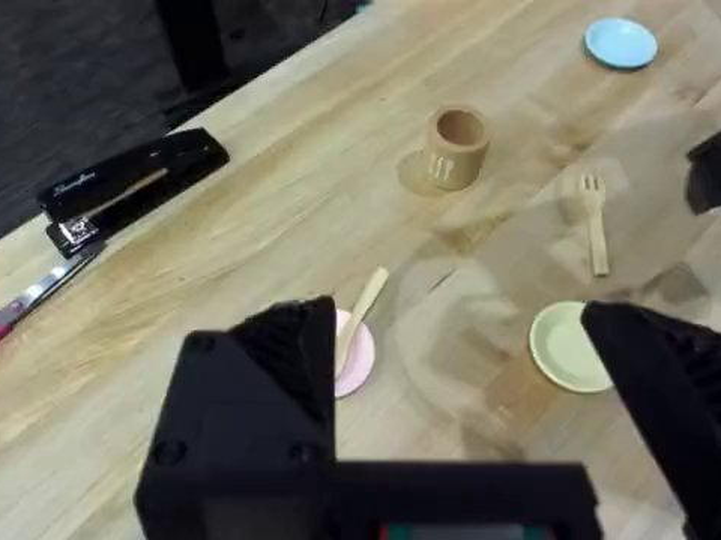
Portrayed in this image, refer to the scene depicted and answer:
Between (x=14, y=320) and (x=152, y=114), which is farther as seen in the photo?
(x=152, y=114)

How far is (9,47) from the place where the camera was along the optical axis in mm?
1872

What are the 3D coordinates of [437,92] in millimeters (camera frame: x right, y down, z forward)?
(85, -197, 611)

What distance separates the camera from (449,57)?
2.092 ft

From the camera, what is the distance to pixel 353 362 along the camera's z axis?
45.1cm

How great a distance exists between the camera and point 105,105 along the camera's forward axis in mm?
1746

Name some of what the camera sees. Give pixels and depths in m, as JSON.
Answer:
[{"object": "tan container", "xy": [457, 144], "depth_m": 0.536}, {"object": "blue plate", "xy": [622, 44], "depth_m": 0.648}, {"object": "wooden fork", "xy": [595, 224], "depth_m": 0.528}, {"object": "yellow-green plate", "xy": [565, 345], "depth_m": 0.469}, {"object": "pink plate", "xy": [356, 360], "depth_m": 0.451}, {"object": "black stapler", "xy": [132, 185], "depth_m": 0.495}]

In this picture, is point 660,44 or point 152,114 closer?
point 660,44

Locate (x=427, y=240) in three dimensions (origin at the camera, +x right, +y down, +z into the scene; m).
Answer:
(0.063, -0.028, 0.519)

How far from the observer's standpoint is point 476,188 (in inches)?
21.64

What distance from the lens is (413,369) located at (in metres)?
0.458

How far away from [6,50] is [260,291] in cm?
195.5

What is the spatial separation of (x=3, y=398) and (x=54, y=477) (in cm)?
8.4

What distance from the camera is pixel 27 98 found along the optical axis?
175.2 cm

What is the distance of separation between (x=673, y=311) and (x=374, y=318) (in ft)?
0.860

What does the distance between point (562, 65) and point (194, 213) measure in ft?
1.457

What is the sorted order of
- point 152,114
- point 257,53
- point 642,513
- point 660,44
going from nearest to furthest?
point 642,513 < point 660,44 < point 152,114 < point 257,53

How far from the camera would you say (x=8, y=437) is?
41.8cm
